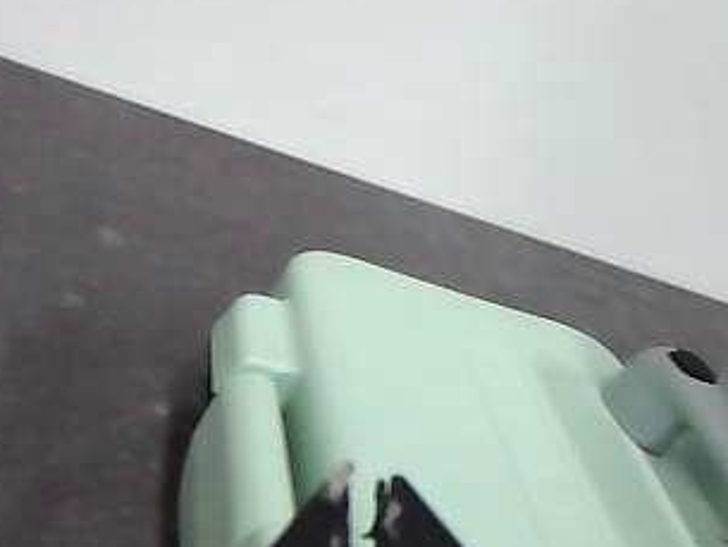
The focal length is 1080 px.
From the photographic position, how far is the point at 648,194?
85.8cm

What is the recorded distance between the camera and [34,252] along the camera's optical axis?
1.736ft

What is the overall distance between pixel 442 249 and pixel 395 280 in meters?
0.293

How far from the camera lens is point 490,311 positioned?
474 mm

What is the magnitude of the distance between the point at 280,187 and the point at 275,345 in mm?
334

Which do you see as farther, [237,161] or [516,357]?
[237,161]

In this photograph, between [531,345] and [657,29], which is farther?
[657,29]

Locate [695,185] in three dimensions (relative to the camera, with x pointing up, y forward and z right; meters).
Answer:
(0.070, 0.862, 0.264)

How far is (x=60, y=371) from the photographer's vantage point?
0.460 meters

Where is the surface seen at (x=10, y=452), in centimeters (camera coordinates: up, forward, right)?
(-6.7, 40.8, -13.2)

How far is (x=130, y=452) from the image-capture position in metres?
0.436

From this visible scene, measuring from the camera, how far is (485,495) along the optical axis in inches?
13.90

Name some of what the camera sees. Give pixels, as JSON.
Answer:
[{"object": "griddle cover", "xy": [418, 469]}]

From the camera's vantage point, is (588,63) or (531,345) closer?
(531,345)

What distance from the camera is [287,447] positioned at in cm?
36.7

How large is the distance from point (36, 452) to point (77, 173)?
0.243 meters

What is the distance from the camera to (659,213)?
86.9 cm

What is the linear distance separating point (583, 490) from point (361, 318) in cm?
10.5
